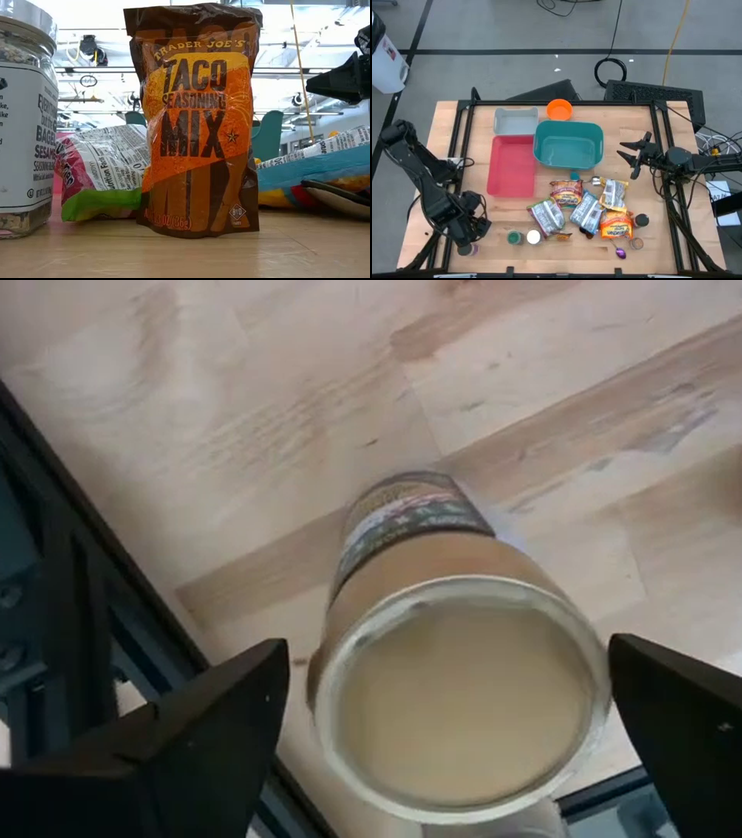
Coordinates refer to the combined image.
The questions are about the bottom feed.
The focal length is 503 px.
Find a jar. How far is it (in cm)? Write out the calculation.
Location: (450, 666)
Opposite edges: (324, 628), (611, 698)
Size in pixels = √((611 - 324)² + (698 - 628)²) = 295 px
Real size ≈ 6.0 cm
Distance from the camera = focal length · real size / size in pixels = 503 · 6.0 / 295 = 10.2 cm
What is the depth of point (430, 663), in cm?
9.5
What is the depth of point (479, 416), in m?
0.189
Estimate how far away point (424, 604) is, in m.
0.091
